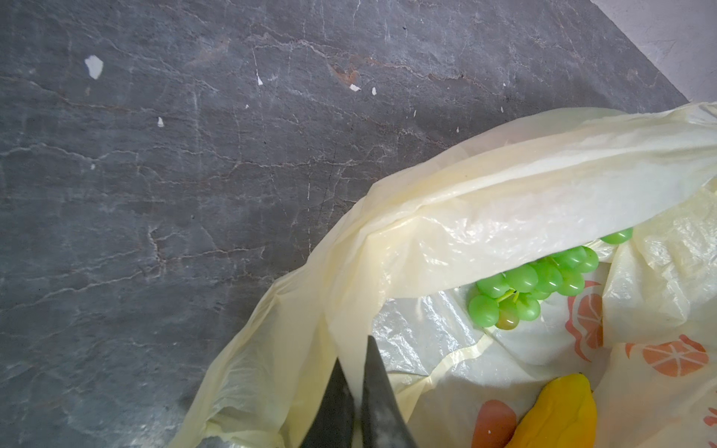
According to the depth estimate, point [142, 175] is 117 mm from the camera.
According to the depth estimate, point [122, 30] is 122 mm from the camera.
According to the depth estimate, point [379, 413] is 64 mm from the camera.
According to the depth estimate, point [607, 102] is 291 mm from the camera.
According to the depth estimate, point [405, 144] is 175 mm from the camera.
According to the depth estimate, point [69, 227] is 106 mm from the camera.
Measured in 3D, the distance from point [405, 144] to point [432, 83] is 56 mm.
